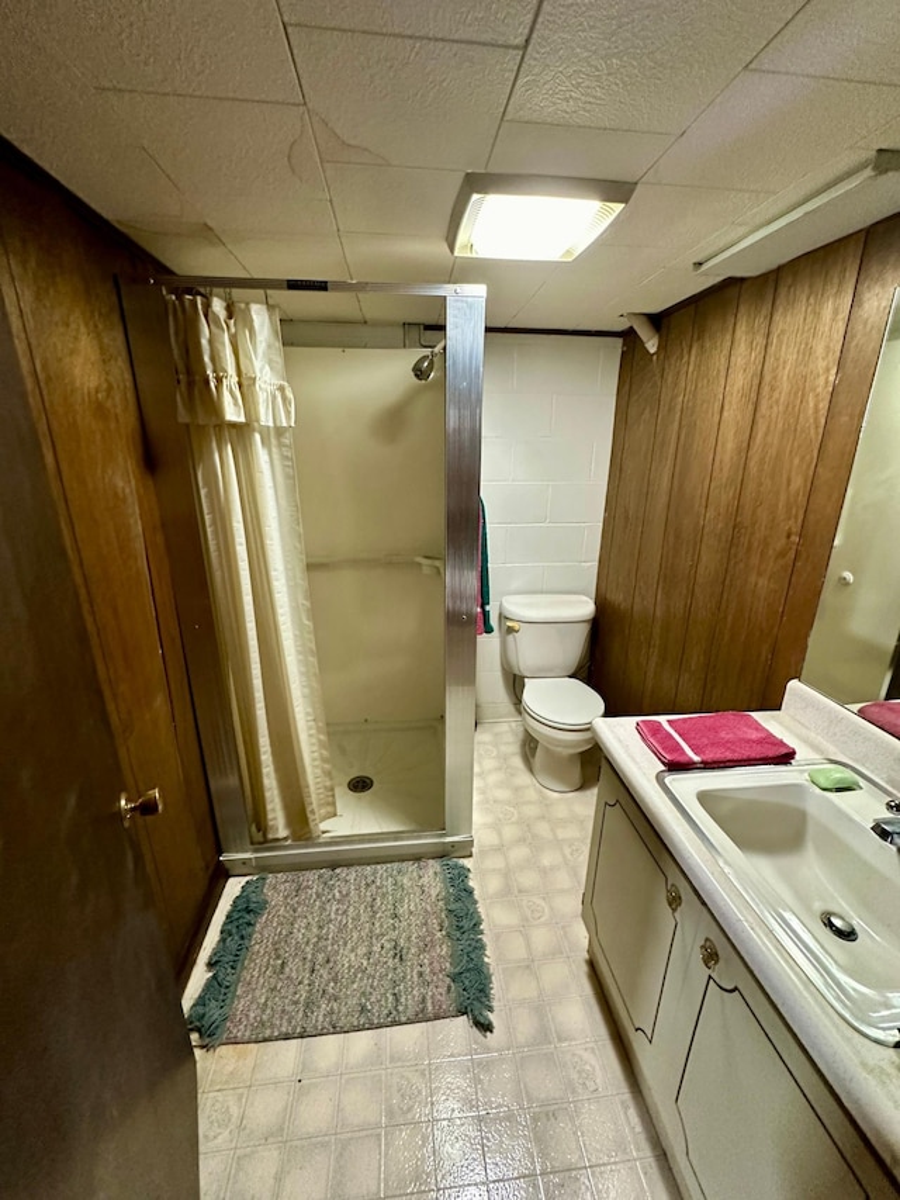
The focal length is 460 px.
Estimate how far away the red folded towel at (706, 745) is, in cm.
112.2
